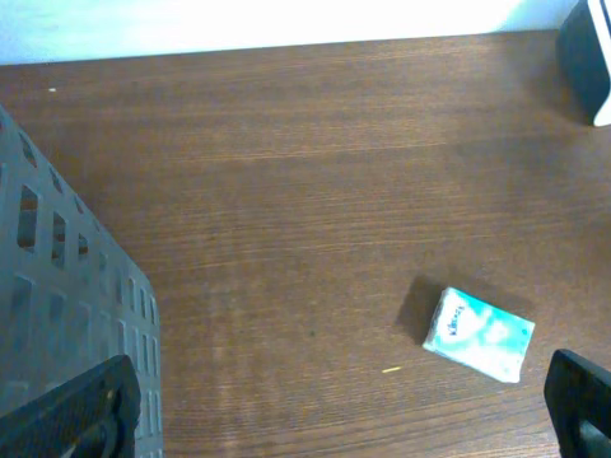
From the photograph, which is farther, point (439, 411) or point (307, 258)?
point (307, 258)

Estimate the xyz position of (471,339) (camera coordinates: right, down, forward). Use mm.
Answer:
(132, 87, 316)

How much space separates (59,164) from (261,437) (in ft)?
1.071

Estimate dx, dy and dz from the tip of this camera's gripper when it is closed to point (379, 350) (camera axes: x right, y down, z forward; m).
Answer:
(0.055, 0.069, 0.251)

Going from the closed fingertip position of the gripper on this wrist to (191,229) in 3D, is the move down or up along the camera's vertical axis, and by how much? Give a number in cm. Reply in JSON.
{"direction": "up", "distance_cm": 3.3}

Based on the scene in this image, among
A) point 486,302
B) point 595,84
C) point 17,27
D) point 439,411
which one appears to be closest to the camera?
point 439,411

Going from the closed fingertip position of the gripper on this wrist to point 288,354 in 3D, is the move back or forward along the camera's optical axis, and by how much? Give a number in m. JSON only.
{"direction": "forward", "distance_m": 0.255}

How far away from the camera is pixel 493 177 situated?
1.319ft

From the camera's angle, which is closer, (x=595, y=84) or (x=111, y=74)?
(x=595, y=84)

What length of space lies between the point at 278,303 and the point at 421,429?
0.515ft

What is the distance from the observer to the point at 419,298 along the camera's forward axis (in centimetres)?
36.1

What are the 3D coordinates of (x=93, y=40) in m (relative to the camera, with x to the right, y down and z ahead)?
(-0.228, -0.205, 0.469)

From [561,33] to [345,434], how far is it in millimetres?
466

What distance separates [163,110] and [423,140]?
0.906 ft

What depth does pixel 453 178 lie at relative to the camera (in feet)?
1.325

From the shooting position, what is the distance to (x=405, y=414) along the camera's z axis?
32.5 cm

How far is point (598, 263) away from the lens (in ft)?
1.186

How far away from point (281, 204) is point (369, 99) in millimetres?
154

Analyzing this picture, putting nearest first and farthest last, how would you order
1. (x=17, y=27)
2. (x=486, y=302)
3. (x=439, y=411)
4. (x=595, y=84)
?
(x=439, y=411), (x=486, y=302), (x=595, y=84), (x=17, y=27)

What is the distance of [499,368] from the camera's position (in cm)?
30.8

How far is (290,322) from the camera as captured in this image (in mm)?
360

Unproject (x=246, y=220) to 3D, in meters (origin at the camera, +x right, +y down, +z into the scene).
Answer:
(-0.055, -0.008, 0.399)

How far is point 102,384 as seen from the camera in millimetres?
87

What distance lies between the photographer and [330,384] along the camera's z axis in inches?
13.31

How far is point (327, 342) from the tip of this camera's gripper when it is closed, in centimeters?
26.4

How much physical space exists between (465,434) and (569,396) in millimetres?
281

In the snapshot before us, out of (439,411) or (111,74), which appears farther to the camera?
(111,74)
